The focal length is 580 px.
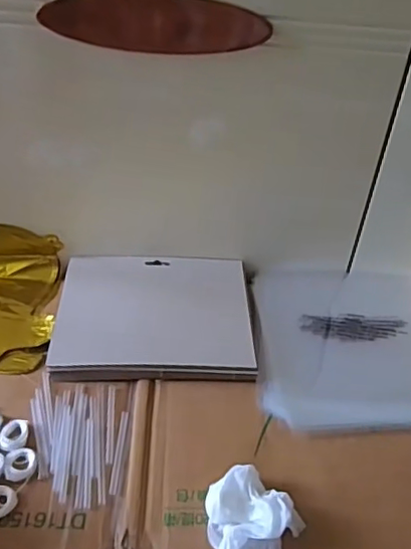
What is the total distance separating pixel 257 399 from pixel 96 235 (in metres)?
0.292

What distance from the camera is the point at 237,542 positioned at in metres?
0.416

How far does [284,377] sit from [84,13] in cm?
37.1

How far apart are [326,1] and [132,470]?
99.4 centimetres

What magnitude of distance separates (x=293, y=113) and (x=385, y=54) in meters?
0.120

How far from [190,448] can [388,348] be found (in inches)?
9.64

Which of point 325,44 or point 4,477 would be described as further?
point 325,44

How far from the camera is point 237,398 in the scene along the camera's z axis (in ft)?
1.787

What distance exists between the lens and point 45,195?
67.6 cm

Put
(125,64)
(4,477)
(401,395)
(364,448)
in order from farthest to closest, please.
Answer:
(125,64) → (401,395) → (364,448) → (4,477)

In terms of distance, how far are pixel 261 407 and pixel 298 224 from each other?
265mm

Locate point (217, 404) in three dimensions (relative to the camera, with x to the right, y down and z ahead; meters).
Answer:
(0.011, 0.121, 0.538)

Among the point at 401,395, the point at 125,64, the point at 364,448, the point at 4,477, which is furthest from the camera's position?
the point at 125,64

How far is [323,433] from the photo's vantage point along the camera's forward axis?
0.518 meters

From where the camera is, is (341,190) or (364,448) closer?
(364,448)

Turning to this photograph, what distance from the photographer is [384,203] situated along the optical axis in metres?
0.684

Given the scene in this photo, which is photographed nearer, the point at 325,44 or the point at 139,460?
the point at 139,460

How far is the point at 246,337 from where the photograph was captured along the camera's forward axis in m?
0.586

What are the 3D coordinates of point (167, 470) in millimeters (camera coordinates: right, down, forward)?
(-31, 162, 483)

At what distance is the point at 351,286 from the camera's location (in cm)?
69.1

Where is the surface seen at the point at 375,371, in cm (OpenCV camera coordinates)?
(17.3, 9.9, 58.4)

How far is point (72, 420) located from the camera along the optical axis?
0.511 metres

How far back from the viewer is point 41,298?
0.637 meters
